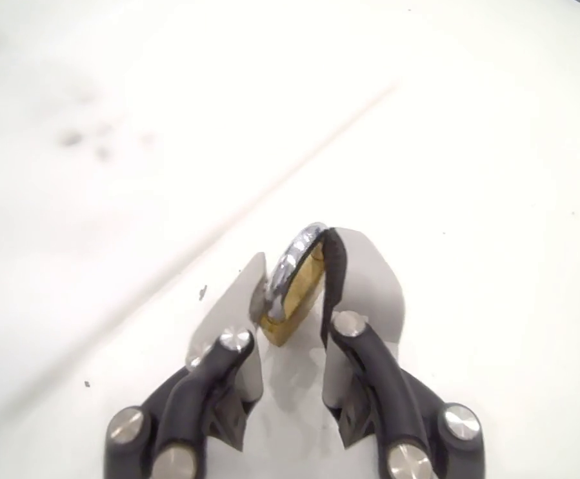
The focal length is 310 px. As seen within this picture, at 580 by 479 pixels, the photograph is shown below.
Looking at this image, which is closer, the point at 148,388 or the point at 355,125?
the point at 148,388

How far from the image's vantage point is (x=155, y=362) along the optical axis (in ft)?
0.462

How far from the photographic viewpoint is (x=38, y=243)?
16.5 centimetres

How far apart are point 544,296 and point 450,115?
12.9cm

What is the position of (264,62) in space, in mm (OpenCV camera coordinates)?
(-18, -127, 227)

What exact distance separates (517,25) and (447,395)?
0.304 meters

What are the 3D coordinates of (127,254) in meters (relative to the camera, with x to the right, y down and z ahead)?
(-0.085, 0.007, 0.163)

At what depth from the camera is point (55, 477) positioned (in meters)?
0.120

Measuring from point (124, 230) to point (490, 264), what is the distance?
199 mm

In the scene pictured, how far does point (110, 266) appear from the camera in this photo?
0.526 ft

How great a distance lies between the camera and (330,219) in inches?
6.82

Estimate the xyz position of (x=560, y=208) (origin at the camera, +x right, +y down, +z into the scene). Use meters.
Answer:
(0.164, -0.020, 0.176)

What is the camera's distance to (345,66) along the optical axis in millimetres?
226

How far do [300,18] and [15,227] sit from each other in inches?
9.63

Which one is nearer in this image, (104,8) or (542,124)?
(542,124)

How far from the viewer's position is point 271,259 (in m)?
0.162

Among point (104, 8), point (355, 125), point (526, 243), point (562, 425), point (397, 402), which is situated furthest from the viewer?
point (104, 8)

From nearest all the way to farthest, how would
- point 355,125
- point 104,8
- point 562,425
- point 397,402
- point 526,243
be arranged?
1. point 397,402
2. point 562,425
3. point 526,243
4. point 355,125
5. point 104,8

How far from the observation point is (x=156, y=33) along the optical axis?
242 millimetres

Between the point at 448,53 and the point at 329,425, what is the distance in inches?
10.53

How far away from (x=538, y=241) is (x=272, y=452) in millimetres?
180

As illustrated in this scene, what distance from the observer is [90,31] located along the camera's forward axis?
24.4 centimetres

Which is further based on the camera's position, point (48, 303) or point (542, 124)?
point (542, 124)
